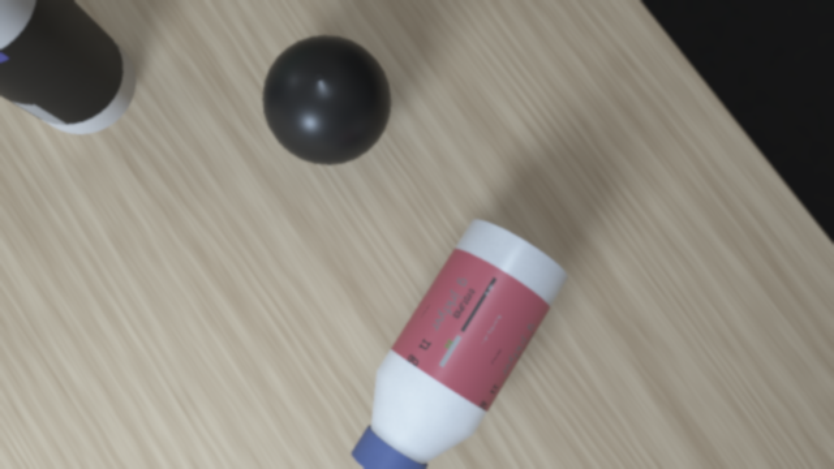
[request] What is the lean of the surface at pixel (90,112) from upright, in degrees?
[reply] 0
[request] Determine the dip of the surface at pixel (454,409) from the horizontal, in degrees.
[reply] 25
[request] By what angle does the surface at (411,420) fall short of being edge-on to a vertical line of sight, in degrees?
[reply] 62
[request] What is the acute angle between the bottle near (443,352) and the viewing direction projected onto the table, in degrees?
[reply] 31
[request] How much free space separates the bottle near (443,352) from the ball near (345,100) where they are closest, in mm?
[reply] 55
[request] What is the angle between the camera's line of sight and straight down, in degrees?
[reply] 8
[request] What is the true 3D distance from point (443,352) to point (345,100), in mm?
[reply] 109
